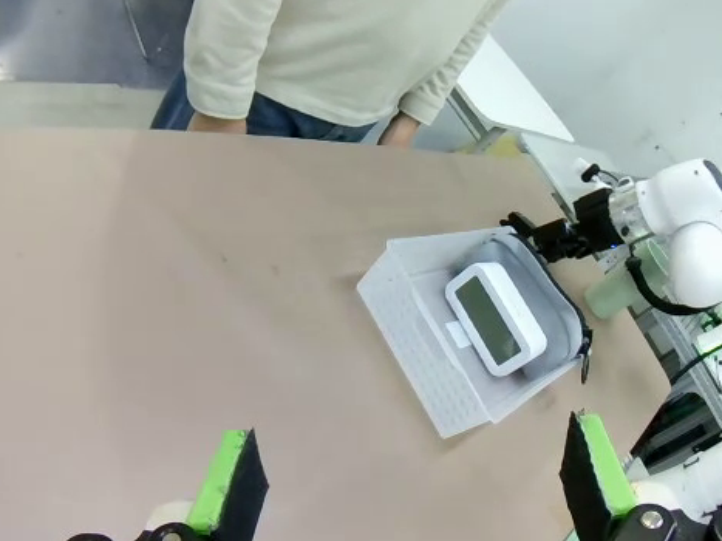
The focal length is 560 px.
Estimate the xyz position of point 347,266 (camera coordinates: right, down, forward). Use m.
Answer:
(-0.016, -0.004, 0.631)

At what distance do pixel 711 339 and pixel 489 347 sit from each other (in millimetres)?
1837

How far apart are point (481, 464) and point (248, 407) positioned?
10.78 inches

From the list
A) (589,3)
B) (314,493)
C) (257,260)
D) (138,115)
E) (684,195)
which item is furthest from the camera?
(589,3)

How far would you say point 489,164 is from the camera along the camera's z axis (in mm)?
1057

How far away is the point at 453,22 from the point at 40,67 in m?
1.567

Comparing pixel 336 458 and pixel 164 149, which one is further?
pixel 164 149

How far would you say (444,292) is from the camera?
2.347 ft

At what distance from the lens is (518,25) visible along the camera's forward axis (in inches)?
95.00

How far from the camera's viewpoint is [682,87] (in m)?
2.682

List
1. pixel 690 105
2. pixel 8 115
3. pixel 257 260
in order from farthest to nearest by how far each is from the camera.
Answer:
pixel 690 105, pixel 8 115, pixel 257 260

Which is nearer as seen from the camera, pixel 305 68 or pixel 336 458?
pixel 336 458

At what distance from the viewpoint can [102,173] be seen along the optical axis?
1.614 feet

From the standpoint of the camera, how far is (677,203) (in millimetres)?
674

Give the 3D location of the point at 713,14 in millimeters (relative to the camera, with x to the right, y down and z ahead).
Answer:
(1936, -1406, 2427)

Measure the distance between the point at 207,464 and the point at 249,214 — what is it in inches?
10.93

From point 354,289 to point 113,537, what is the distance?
0.369m

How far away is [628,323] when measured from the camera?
1059 mm

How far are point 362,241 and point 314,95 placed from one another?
224 millimetres

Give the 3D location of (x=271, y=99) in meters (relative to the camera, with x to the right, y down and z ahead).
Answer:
(-0.122, -0.232, 0.732)

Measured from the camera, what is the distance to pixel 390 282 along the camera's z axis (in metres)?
0.580

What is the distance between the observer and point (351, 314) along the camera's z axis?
1.942 feet

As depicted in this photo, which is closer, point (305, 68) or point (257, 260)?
point (257, 260)
